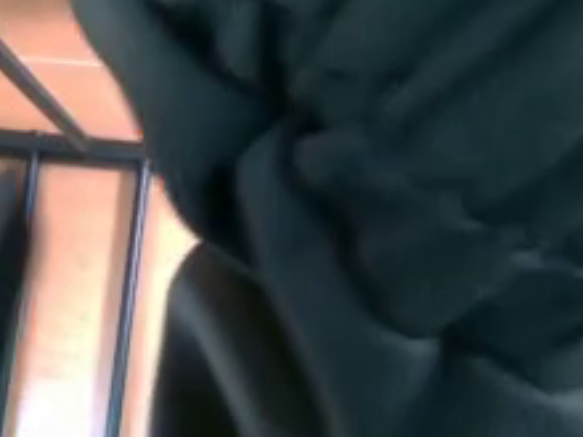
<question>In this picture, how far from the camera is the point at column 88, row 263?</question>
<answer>1.20 m</answer>
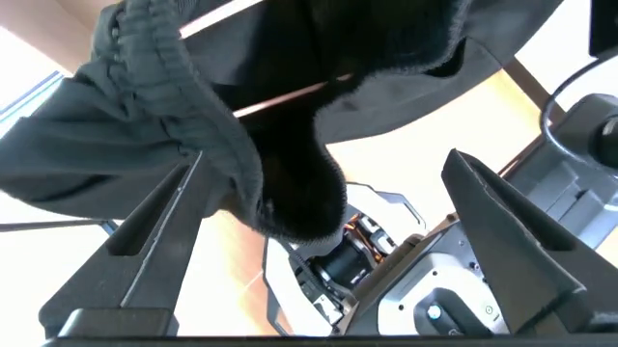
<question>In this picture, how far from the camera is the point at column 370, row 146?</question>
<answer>1.29 m</answer>
